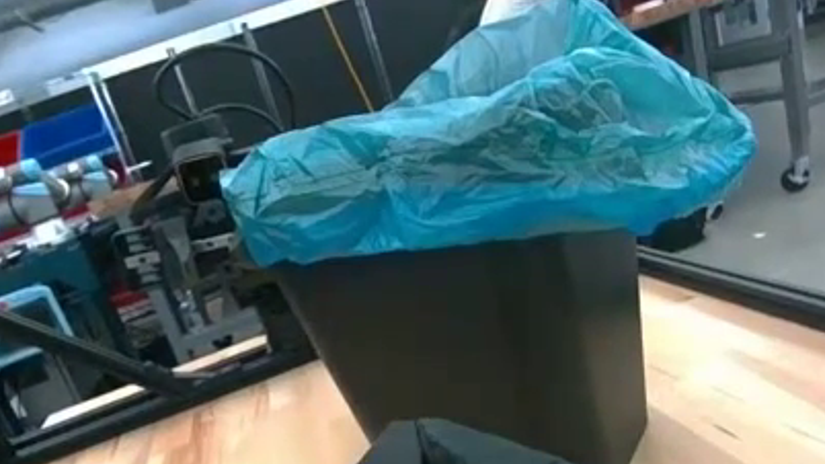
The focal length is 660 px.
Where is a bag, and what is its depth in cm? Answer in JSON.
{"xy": [557, 134], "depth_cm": 27.2}
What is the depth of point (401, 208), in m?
0.289
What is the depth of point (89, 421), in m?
0.801
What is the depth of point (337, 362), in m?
0.398
